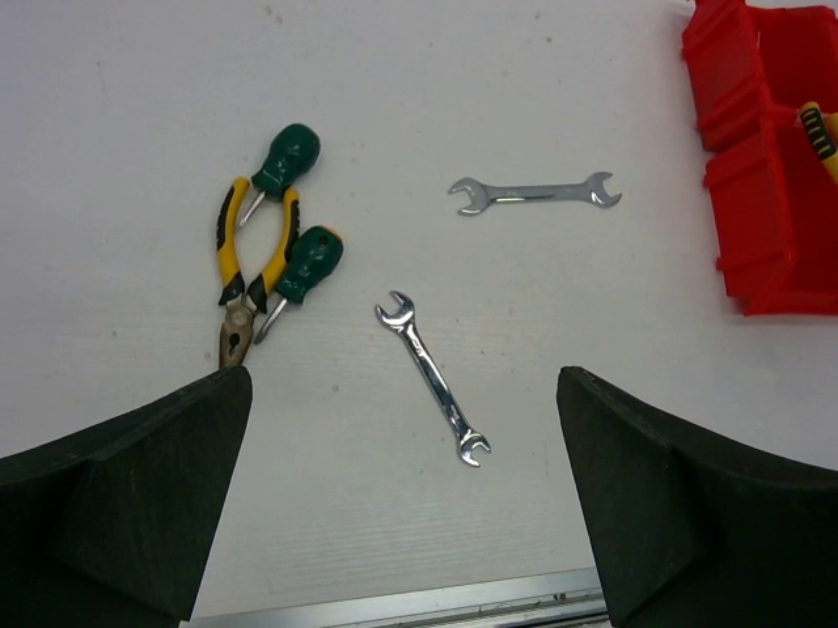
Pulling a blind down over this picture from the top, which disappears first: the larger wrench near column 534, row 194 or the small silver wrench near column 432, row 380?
the larger wrench
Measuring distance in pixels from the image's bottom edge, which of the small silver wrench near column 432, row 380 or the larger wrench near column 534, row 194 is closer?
the small silver wrench
